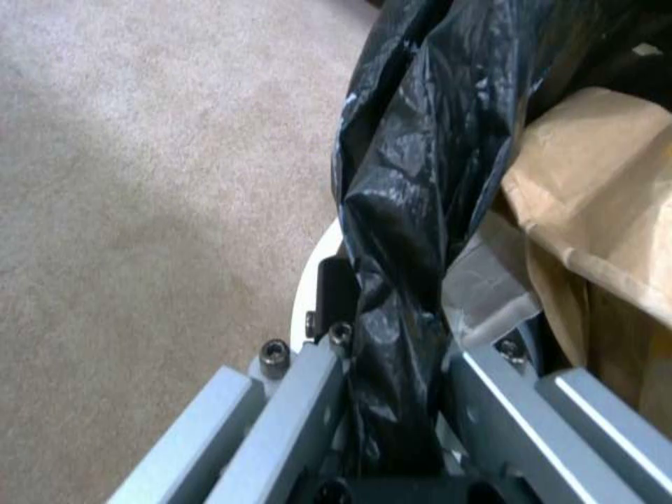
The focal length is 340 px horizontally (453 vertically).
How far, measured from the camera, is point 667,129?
112mm

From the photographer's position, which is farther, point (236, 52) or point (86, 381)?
point (236, 52)

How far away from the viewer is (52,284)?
20.00 inches

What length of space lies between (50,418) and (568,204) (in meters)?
0.562

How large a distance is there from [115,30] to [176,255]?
539mm

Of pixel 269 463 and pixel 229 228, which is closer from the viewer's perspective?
pixel 269 463

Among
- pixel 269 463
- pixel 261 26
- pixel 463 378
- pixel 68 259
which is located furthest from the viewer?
pixel 261 26

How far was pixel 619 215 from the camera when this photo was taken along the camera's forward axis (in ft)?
0.342

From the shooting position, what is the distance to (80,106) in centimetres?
68.4

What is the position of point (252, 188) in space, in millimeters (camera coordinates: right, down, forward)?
(-162, -91, 687)

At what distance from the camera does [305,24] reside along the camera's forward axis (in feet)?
3.443

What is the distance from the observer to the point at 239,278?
22.97 inches

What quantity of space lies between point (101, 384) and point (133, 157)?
339 millimetres

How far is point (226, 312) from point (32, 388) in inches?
9.83

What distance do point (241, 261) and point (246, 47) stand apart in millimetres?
531

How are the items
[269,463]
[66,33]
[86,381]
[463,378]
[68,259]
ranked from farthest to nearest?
[66,33] > [68,259] > [86,381] > [463,378] > [269,463]

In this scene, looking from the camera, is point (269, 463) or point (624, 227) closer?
point (269, 463)

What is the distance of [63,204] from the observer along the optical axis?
57.3 cm

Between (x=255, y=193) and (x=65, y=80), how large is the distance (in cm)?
43.8

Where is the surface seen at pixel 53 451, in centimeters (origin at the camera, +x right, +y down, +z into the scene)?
(-33.9, 18.4, 41.4)

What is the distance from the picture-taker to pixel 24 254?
1.702 ft

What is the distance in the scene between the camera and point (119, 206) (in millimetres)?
597

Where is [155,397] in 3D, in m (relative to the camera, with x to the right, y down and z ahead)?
(-0.244, 0.152, 0.468)
